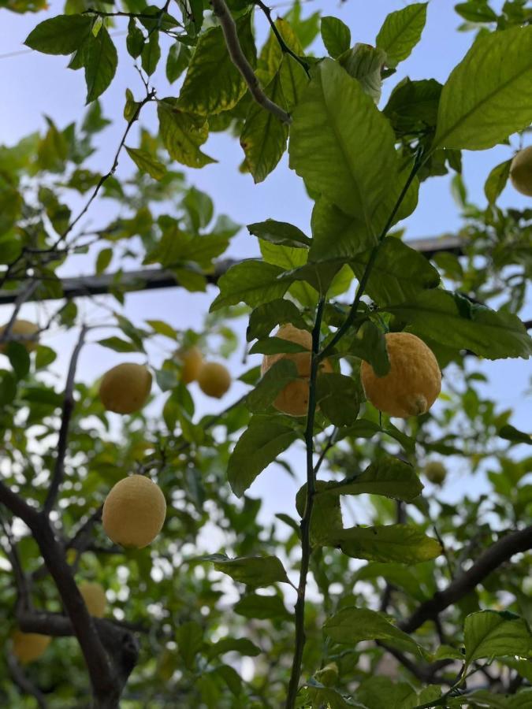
(1) If I'm looking through this camera, how far away is the tree branch at column 65, row 425? Answer in a sentence.
Solution: The camera is 133.3 centimetres from the tree branch at column 65, row 425.
(2) Estimate the distance from the camera to the ripe lemon at column 303, row 364. Tell me briefly.
Solution: Maybe 84.4 centimetres.
(3) Quick check: how far is the green leaf at column 344, row 146 from the tree branch at column 65, row 425? Tell me briefly.
Solution: Somewhere around 75.2 centimetres.
(4) please estimate depth for the green leaf at column 344, row 146
Tell me briefly.
Solution: Roughly 69.2 centimetres.
(5) what is distance of pixel column 500, row 350 to the camera
Tell me briefly.
Solution: Close to 73.6 centimetres.
(6) What's the distance to pixel column 482, row 98 from the camera position? Tell me briefly.
Solution: About 69.8 centimetres from the camera.
(7) Between pixel column 273, row 139 and pixel column 449, row 128, which is nearer the lens? Tell me briefly.
Solution: It's pixel column 449, row 128.
